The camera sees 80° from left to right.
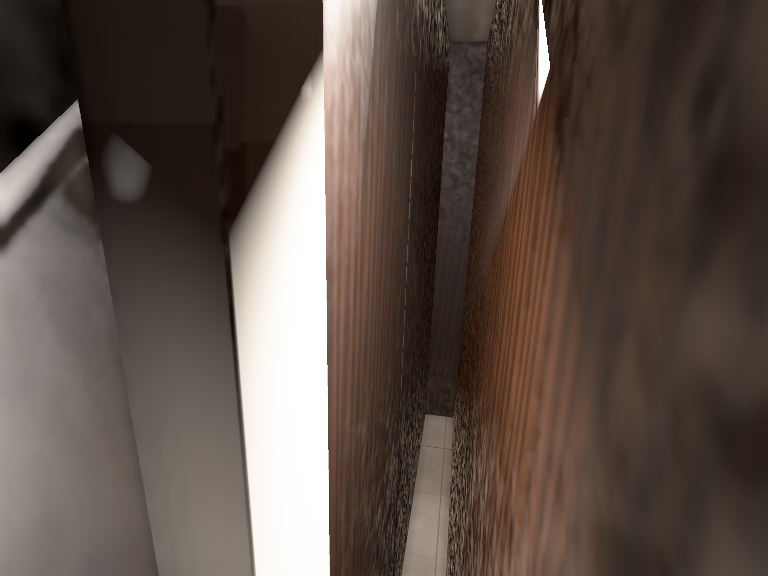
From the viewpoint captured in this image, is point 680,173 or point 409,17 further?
point 409,17

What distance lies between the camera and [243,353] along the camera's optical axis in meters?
0.180

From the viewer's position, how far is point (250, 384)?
18.9 centimetres

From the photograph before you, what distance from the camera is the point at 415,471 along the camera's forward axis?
8.324 feet

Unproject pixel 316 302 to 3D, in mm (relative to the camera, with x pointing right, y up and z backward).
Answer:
(-40, -9, -271)

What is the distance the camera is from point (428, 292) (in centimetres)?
236.8

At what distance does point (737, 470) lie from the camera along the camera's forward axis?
0.360 ft

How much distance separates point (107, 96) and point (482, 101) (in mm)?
2653

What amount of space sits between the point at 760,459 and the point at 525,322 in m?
0.344

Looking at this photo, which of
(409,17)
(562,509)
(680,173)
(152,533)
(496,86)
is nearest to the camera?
(680,173)

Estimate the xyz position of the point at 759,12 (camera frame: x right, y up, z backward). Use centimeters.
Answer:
(9.5, 7.0, -11.6)

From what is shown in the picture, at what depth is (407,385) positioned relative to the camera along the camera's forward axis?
1.552m

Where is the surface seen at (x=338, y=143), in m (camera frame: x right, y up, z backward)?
(-0.047, 0.149, -0.472)

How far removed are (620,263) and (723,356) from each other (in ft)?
0.283

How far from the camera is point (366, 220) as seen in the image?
645 millimetres

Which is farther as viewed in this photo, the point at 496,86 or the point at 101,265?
the point at 496,86

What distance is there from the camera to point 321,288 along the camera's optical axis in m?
0.278

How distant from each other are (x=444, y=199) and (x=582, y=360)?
2.579 meters

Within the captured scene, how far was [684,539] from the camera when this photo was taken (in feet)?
0.428

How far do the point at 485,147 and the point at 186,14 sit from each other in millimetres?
1640

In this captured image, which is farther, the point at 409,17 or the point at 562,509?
the point at 409,17

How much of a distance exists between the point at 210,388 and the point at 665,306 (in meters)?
0.169

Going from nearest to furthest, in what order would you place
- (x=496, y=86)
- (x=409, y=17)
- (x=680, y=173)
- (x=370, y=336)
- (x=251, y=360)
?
(x=680, y=173)
(x=251, y=360)
(x=370, y=336)
(x=409, y=17)
(x=496, y=86)
